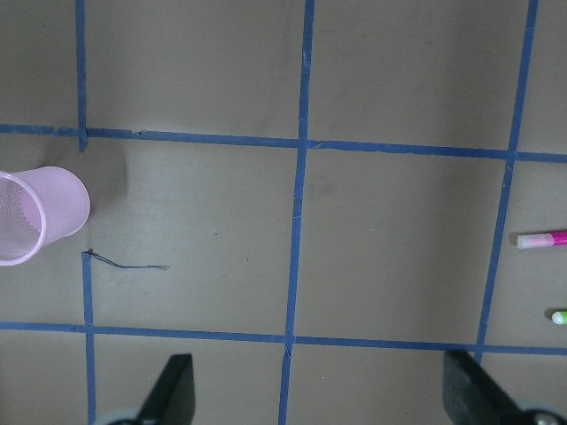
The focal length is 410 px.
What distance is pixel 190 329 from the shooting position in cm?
50.9

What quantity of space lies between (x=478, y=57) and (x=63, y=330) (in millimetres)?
582

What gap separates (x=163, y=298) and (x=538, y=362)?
47.7 cm

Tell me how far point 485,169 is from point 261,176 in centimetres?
25.6

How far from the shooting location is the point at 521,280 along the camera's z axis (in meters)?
0.498

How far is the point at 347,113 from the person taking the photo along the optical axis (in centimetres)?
46.0

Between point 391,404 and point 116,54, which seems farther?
point 391,404

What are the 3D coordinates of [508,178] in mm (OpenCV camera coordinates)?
(256, -39, 474)

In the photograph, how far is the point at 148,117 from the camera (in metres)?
0.460

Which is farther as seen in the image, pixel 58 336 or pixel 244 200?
pixel 58 336

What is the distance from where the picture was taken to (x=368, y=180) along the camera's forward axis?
474 millimetres

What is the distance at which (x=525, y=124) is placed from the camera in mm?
462

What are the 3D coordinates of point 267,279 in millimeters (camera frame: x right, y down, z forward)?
(-22, 81, 497)

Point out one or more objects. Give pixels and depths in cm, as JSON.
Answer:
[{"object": "pink pen", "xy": [542, 238], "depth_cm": 47.8}]

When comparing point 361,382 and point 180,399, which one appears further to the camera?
point 361,382

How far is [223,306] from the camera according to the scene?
19.82 inches

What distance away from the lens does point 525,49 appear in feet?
1.466

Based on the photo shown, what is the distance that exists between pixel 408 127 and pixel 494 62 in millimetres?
115
